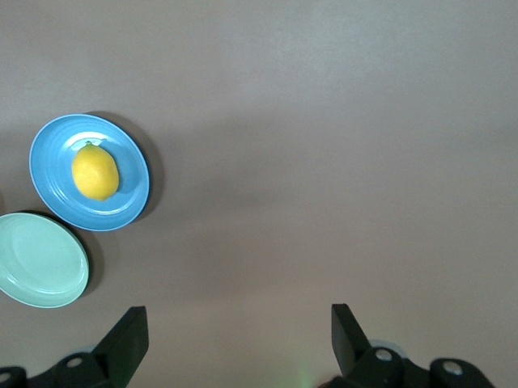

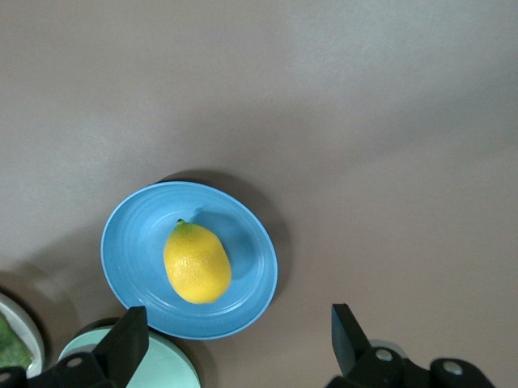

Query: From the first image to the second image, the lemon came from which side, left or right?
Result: left
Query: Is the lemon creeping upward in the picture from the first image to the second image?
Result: no
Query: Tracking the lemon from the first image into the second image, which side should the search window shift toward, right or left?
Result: right
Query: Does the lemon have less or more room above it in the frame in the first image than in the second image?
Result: less
